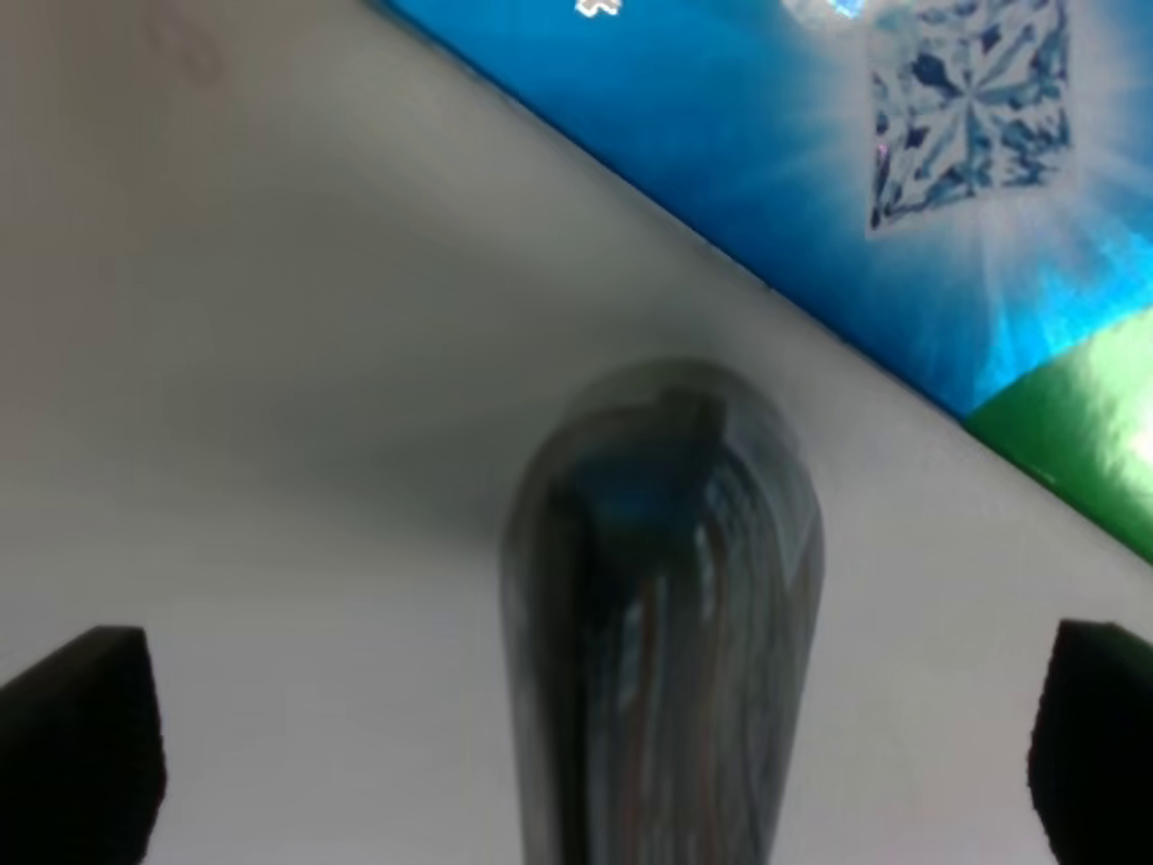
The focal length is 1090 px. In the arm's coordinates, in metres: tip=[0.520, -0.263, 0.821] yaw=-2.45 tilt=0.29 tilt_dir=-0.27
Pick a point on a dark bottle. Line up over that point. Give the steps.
Dark bottle: pixel (662, 590)
Where the gripper would land: (655, 531)
Error right in the image ≈ 0.008 m
Error up in the image ≈ 0.023 m (as if seen from straight overhead; perspective puts the point's pixel below the landing spot)
Image right, in the arm's axes = (cos(yaw), sin(yaw)) = (cos(-2.45), sin(-2.45)) = (-0.770, -0.638)
Image up, in the arm's axes = (-sin(yaw), cos(yaw)) = (0.638, -0.770)
Move = error right × image right + error up × image up = 0.008 × (-0.770, -0.638) + 0.023 × (0.638, -0.770) = (0.009, -0.023) m
Target = tip + move = (0.520, -0.263) + (0.009, -0.023) = (0.529, -0.286) m
Distance to move = √(0.009² + (-0.023)²) = 0.025 m
Lined up already (within 0.02 m)? 0.025 ≥ 0.02, so no
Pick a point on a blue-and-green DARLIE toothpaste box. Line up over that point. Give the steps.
Blue-and-green DARLIE toothpaste box: pixel (926, 166)
Where the gripper would land: (655, 531)
Error right in the image ≈ 0.036 m
Error up in the image ≈ 0.060 m
Image right, in the arm's axes = (cos(yaw), sin(yaw)) = (cos(-2.45), sin(-2.45)) = (-0.770, -0.638)
Image up, in the arm's axes = (-sin(yaw), cos(yaw)) = (0.638, -0.770)
Move = error right × image right + error up × image up = 0.036 × (-0.770, -0.638) + 0.060 × (0.638, -0.770) = (0.011, -0.069) m
Target = tip + move = (0.520, -0.263) + (0.011, -0.069) = (0.531, -0.332) m
Distance to move = √(0.011² + (-0.069)²) = 0.070 m
Lined up already (within 0.02 m)? 0.070 ≥ 0.02, so no
